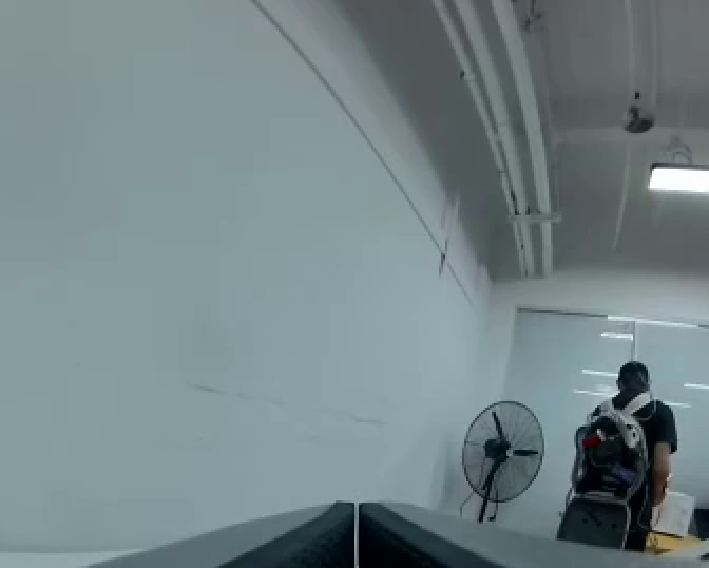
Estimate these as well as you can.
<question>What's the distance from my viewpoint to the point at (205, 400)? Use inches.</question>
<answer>27.4 in</answer>
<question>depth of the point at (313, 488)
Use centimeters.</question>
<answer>97.4 cm</answer>
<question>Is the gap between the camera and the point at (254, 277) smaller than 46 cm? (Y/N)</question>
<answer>N</answer>
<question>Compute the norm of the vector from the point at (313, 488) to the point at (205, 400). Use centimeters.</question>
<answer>57.1 cm</answer>
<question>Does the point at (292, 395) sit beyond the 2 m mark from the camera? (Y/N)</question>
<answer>N</answer>
